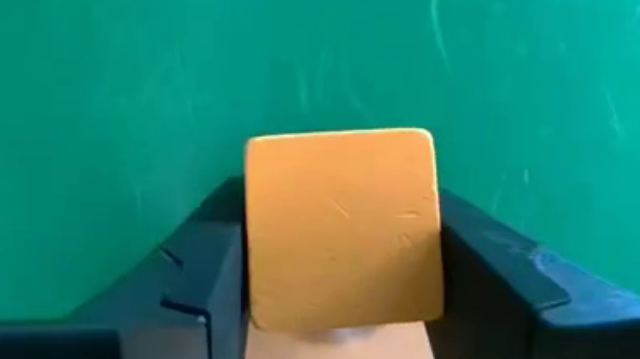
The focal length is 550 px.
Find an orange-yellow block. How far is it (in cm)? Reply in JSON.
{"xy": [341, 186], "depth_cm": 8.6}
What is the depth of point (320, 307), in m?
0.085
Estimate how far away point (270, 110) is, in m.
0.152
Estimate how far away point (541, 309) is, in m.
0.061
